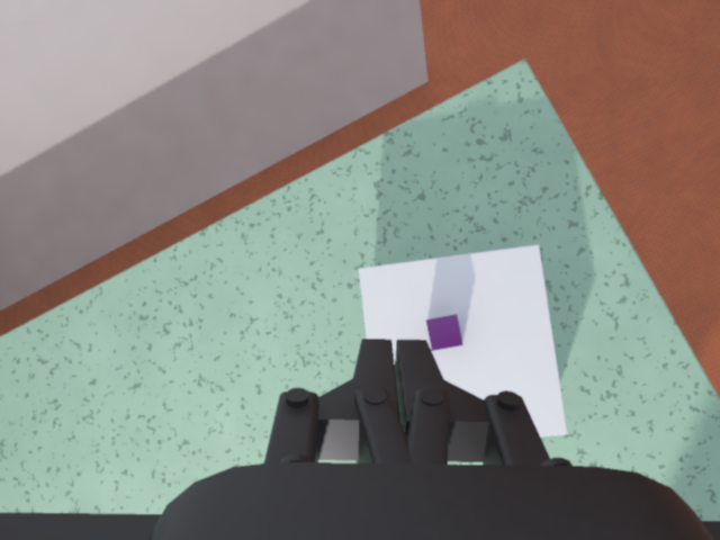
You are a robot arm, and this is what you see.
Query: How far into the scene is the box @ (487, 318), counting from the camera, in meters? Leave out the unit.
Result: 0.436
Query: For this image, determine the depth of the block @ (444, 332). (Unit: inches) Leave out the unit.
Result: 16.2
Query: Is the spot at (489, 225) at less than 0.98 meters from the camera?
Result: Yes.
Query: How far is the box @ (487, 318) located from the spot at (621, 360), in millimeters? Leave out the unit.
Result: 151
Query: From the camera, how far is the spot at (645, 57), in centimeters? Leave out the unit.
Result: 113.7
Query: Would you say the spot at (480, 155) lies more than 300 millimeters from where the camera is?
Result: Yes.
